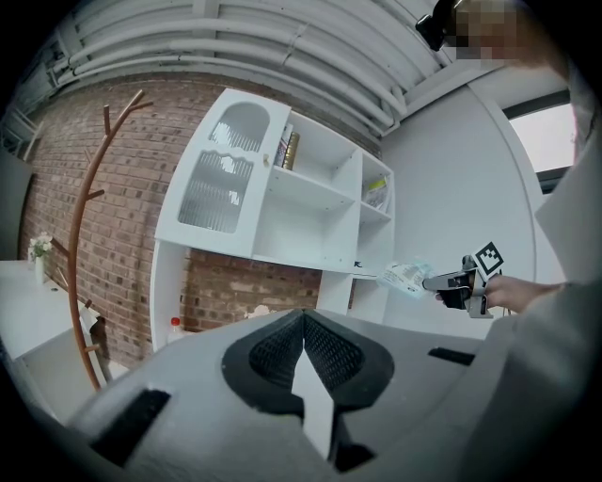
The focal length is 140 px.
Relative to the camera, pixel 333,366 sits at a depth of 7.0cm.
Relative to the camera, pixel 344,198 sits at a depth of 59.9cm.
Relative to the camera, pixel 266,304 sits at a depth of 73.2cm.
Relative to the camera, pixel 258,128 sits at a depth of 43.3cm.
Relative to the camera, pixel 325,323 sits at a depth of 8.4cm.
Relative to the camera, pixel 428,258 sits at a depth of 75.7cm.
